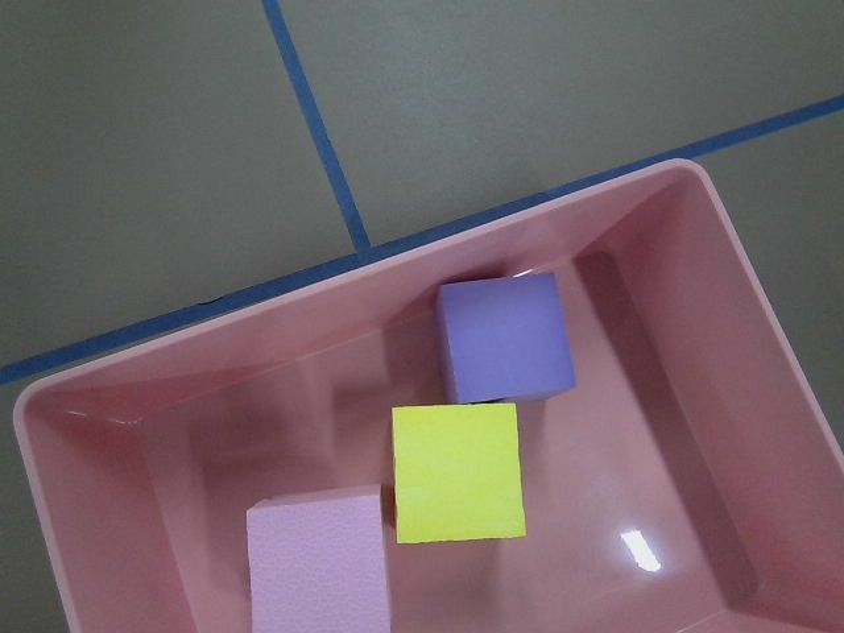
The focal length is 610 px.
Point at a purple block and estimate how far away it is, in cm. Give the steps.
Location: (503, 326)
Endpoints: (442, 347), (565, 333)
Size in pixels = √((565 − 442)² + (347 − 333)²) = 124 px
Real size ≈ 6.3 cm
Distance from the camera = focal length × real size / size in pixels = 610 × 6.3 / 124 = 31.0 cm
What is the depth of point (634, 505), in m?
0.357
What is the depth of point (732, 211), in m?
0.403
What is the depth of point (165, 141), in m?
0.384
